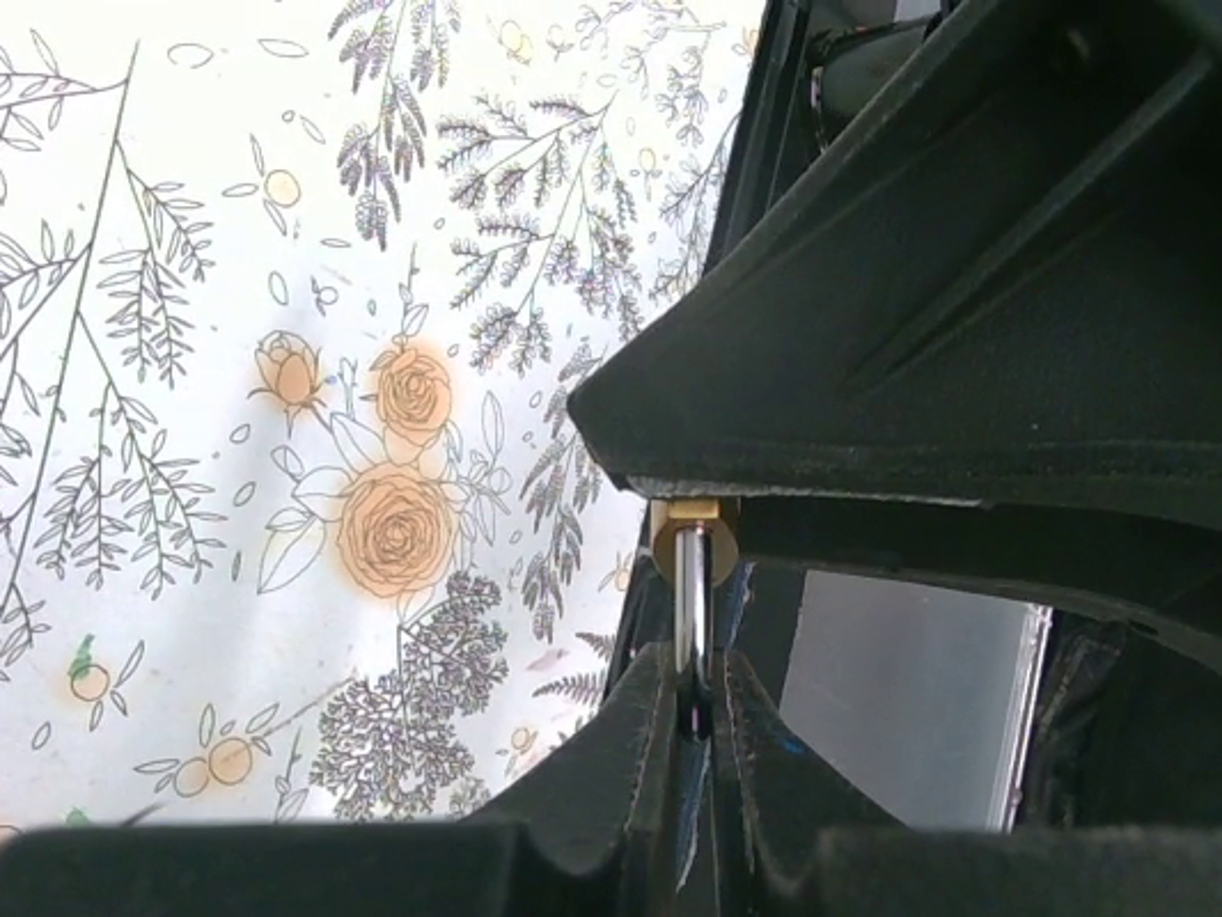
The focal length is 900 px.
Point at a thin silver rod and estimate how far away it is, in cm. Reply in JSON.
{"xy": [693, 544], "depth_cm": 11.9}
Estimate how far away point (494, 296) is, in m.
0.289
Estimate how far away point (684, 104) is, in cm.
35.0
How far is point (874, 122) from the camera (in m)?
0.105
